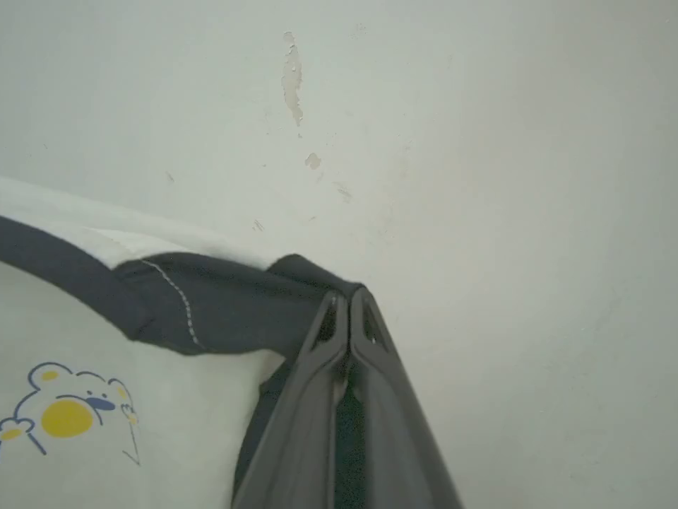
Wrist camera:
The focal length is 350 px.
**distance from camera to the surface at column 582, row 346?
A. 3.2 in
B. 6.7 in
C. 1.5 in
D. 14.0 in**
D. 14.0 in

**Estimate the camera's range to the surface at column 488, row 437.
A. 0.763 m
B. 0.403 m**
B. 0.403 m

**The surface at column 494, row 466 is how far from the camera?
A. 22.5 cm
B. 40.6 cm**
B. 40.6 cm

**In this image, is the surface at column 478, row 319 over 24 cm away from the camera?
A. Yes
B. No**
A. Yes

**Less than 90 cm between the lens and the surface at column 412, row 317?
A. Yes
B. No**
A. Yes

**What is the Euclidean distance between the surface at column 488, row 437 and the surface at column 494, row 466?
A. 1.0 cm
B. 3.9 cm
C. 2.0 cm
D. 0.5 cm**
B. 3.9 cm

